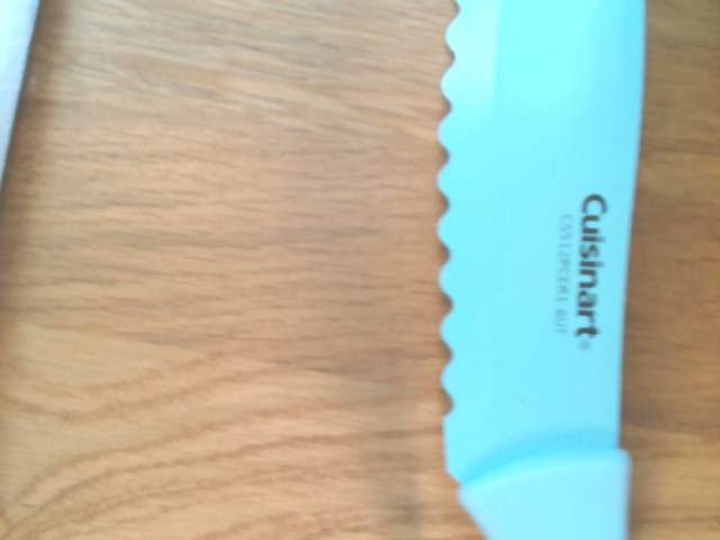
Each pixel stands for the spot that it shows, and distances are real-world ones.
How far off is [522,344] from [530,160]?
0.04 m

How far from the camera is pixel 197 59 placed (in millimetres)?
142

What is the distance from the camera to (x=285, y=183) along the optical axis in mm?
141

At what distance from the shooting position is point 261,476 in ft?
0.46

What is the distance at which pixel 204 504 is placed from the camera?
140 mm

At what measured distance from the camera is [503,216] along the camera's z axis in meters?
0.14

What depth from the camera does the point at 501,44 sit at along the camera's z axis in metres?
0.14

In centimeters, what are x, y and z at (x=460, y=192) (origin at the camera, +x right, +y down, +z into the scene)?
(2.0, -1.5, 13.9)

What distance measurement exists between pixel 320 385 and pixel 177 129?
0.06m

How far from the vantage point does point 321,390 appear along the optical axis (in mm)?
141

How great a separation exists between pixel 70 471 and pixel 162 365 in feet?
0.09

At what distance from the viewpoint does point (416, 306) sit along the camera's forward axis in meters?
0.14

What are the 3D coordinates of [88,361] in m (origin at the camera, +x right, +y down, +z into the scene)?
(-0.056, 0.020, 0.141)

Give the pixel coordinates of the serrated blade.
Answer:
(540, 281)

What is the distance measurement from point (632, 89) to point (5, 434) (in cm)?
14.6
